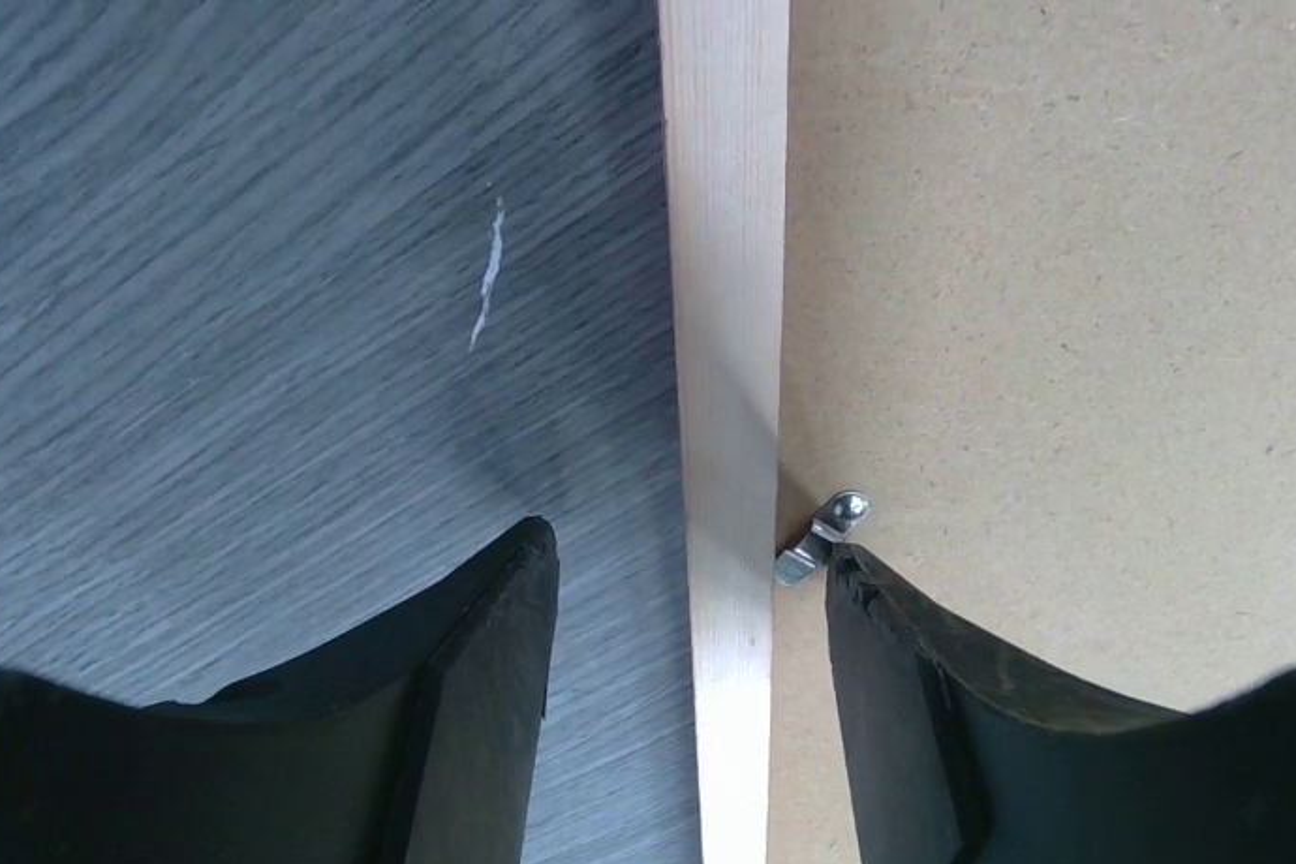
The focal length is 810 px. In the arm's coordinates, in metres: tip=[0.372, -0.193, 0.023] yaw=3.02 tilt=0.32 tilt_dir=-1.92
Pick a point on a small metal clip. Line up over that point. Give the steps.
Small metal clip: at (840, 515)
Where the gripper would land: (690, 533)
Offset right in the picture: about 0.029 m
Offset up in the picture: about 0.001 m
Picture right, in the arm's axes = (cos(yaw), sin(yaw)) = (cos(3.02), sin(3.02)) = (-0.993, 0.121)
Picture up, in the arm's axes = (-sin(yaw), cos(yaw)) = (-0.121, -0.993)
Move = offset right * picture right + offset up * picture up = 0.029 * (-0.993, 0.121) + 0.001 * (-0.121, -0.993) = (-0.029, 0.003) m
New position = tip + move = (0.372, -0.193) + (-0.029, 0.003) = (0.343, -0.190) m
Distance to move = sqrt((-0.029)^2 + 0.003^2) = 0.029 m
Lined up already (within 0.02 m)? 0.029 >= 0.02, so no
